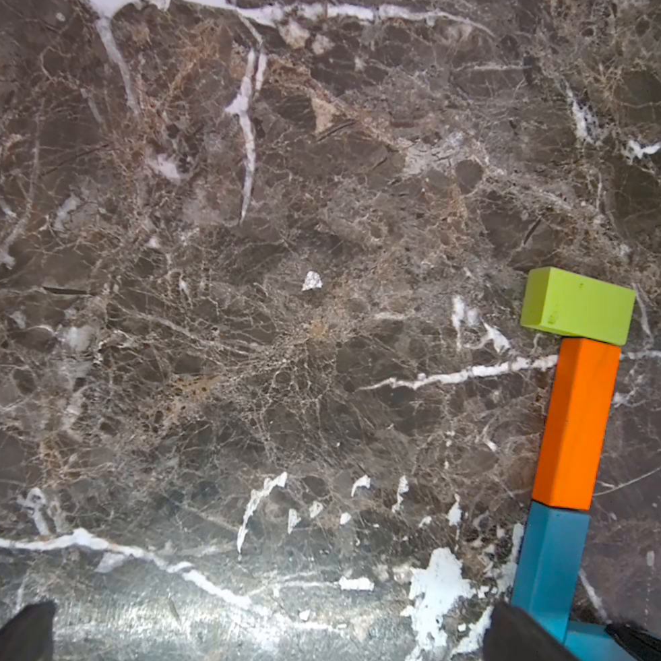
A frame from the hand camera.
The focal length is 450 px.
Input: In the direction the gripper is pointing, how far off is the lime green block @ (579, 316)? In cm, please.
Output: The lime green block @ (579, 316) is 17.2 cm ahead.
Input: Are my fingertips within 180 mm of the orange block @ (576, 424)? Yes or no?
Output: No.
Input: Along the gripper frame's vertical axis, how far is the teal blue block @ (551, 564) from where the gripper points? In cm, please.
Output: The TCP, moving up or down in the end effector's frame to center on the teal blue block @ (551, 564), needs to go 11.7 cm down.
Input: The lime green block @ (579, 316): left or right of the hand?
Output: Right, no doubt.
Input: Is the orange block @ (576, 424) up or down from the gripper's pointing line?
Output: For pointing at the orange block @ (576, 424), the required vertical shift in gripper coordinates is down.
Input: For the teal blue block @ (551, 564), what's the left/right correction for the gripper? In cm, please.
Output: 15.9 cm to the right, more or less.
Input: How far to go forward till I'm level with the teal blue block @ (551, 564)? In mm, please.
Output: About 121 mm along the axis.
